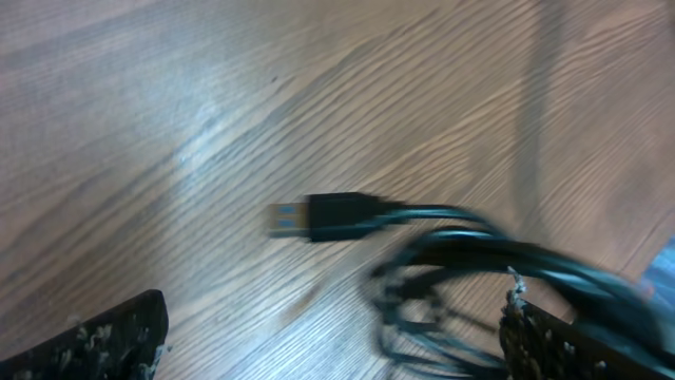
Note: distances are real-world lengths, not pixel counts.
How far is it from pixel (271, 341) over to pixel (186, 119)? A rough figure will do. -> ~21 cm
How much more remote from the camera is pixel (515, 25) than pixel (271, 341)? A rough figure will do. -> ~12 cm
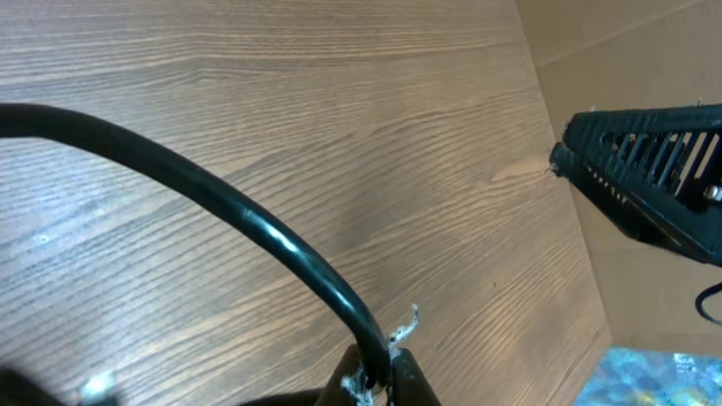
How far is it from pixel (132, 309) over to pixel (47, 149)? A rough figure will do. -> ~13 cm
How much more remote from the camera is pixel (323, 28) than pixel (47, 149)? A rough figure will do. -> ~18 cm
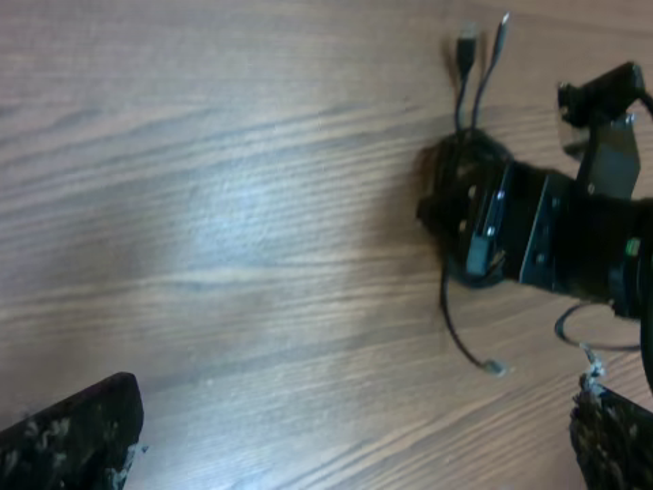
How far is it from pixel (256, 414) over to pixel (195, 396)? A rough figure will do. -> ~5 cm
